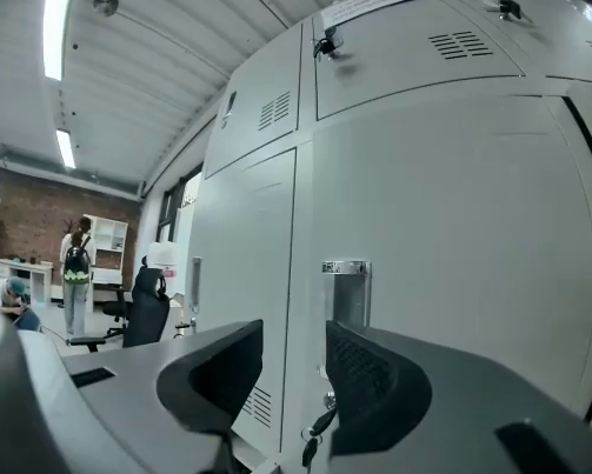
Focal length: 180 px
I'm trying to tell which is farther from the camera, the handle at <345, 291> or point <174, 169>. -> I think point <174, 169>.
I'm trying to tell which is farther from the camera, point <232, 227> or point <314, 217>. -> I think point <232, 227>.
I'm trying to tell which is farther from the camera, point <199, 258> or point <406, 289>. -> I think point <199, 258>.
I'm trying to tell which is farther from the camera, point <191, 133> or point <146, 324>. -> I think point <191, 133>.
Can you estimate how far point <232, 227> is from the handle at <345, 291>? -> Best guess: 195 millimetres.
